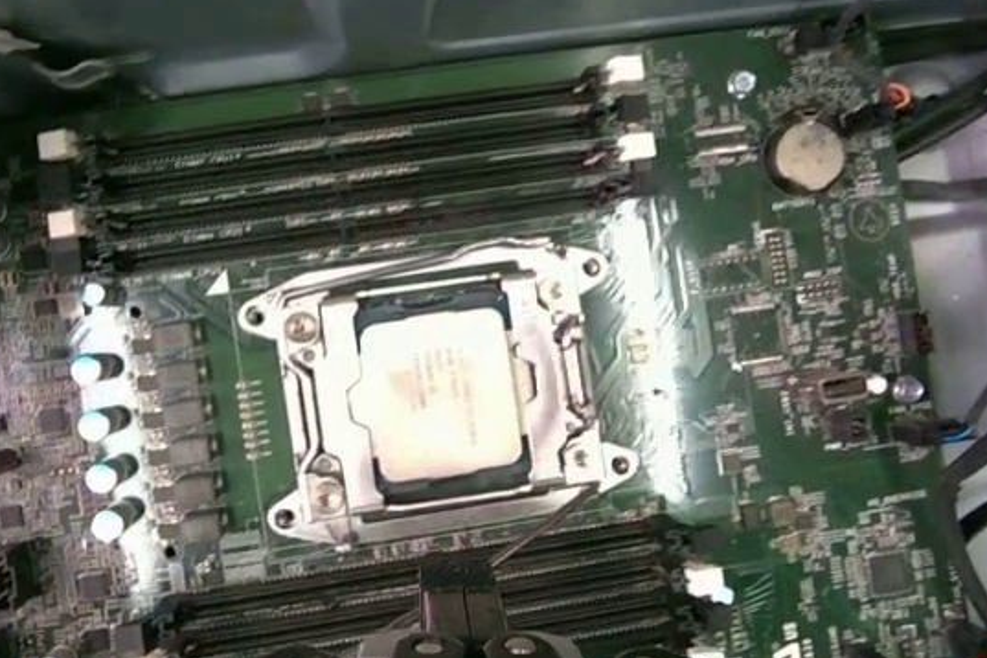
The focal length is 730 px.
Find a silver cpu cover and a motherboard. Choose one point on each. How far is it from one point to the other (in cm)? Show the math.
Silver cpu cover: at (442, 403), depth ≈ 19.4 cm
Motherboard: at (188, 364), depth ≈ 19.1 cm
Offset across the image ≈ 6.7 cm
Depth offset = 19.4 - 19.1 = 0.3 cm
Total distance = √(offset across the image² + depth offset²) = √(6.7² + 0.3²) = 6.7 cm
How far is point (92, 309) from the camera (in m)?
0.20
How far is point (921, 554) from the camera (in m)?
0.21
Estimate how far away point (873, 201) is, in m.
0.21
